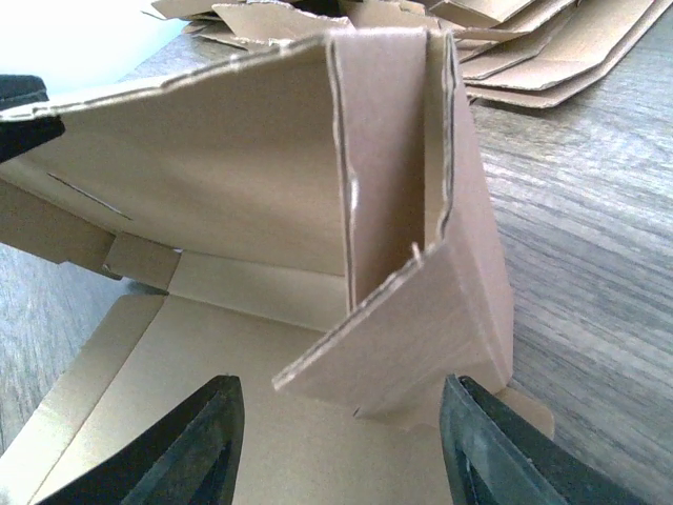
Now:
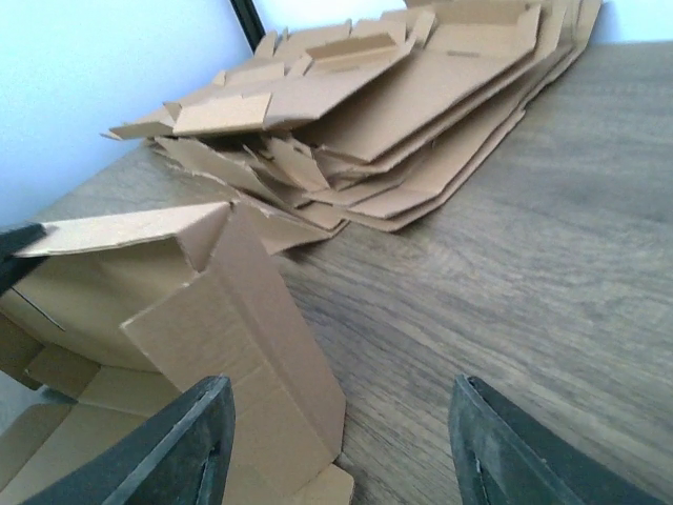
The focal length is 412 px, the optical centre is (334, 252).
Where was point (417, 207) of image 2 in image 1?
[574, 80]
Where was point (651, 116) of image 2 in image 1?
out of view
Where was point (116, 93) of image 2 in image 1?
out of view
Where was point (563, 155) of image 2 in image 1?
out of view
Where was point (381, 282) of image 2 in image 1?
[529, 174]
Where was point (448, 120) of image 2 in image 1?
out of view
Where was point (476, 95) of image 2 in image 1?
out of view
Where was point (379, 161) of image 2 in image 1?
[512, 23]
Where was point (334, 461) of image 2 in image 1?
[506, 390]
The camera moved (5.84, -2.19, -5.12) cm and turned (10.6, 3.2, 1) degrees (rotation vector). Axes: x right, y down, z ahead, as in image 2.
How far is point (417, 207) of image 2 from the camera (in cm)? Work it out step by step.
In image 1: (574, 80)
Lens distortion: small
With the camera's turn undone = (574, 80) rotated by (-10.6, -3.2, -1) degrees = (530, 164)
Shift in x = 530 - 417 = 113 px
Pixels from centre = 530 - 334 = 196 px
Depth = (focal length * move right - pixels from centre * move ahead) / shift = (412 * 5.84 - 196 * (-5.12)) / 113 = (2406.08 - (-1003.52)) / 113 = 3409.6 / 113 = 30.2 cm
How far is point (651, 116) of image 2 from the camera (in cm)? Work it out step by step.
In image 1: out of view, so can't triangulate
Depth: about 30.5 cm
